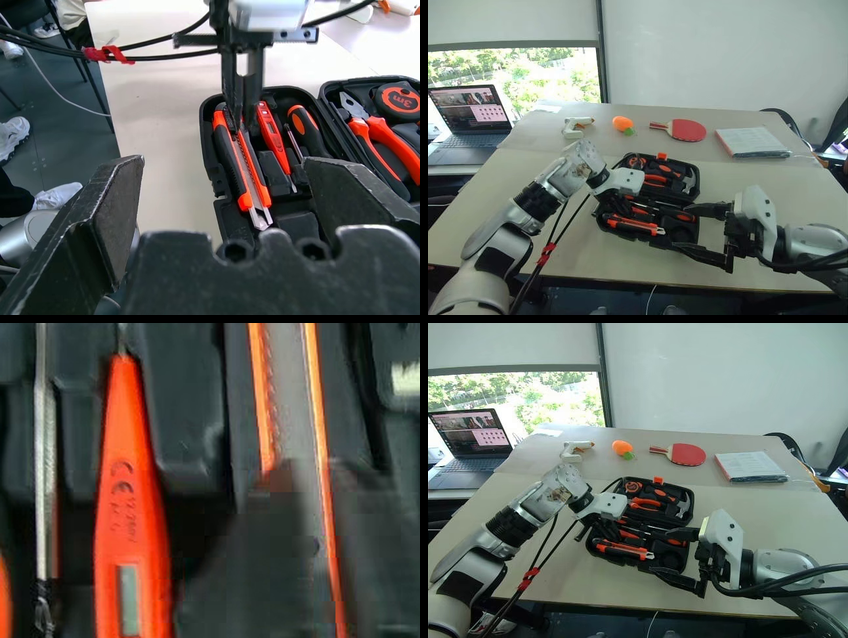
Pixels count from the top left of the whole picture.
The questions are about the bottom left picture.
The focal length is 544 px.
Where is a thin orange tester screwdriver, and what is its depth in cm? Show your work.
Pixel: (130, 556)
Opposite edges: (96, 524), (166, 524)
Size in the image = 166 - 96 = 70 px
Physical size ≈ 1.6 cm
Distance = focal length · physical size / size in the image = 544 · 1.6 / 70 = 12.4 cm
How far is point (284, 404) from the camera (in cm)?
12.1
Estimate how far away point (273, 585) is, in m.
0.065
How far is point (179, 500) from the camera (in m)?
0.134
